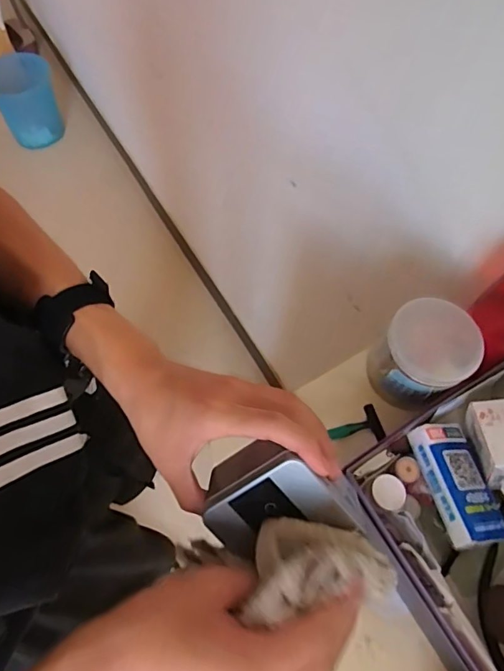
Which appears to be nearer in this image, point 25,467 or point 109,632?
point 109,632

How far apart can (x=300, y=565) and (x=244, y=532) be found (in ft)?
0.191

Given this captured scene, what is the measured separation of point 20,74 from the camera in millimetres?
1839

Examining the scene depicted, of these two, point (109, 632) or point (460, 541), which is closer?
point (109, 632)

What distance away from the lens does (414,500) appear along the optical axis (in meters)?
0.490

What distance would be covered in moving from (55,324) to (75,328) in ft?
0.057

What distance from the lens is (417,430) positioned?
0.487 m

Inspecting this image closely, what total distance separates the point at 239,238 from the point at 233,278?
0.653ft

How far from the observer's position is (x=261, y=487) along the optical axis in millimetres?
326

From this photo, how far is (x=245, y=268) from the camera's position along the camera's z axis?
1.519 meters

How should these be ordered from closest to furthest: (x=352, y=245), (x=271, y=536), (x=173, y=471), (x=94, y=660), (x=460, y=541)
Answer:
(x=94, y=660) < (x=271, y=536) < (x=173, y=471) < (x=460, y=541) < (x=352, y=245)

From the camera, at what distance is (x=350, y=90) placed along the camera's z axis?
655mm

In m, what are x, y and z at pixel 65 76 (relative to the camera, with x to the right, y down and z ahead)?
(-0.931, -1.293, 2.153)

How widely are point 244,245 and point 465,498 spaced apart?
1103 millimetres

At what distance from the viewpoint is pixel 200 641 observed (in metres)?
0.267

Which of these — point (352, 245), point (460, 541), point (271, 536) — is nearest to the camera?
point (271, 536)

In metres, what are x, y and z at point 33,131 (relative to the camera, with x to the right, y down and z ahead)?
(-0.917, -0.863, 1.842)

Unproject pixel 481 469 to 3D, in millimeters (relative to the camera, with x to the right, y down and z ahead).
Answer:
(215, 121, 479)

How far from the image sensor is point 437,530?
1.577ft

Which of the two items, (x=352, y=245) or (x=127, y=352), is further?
(x=352, y=245)

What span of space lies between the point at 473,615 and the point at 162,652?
1.061 ft

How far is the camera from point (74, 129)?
87.45 inches

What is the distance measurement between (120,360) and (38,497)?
0.104 meters
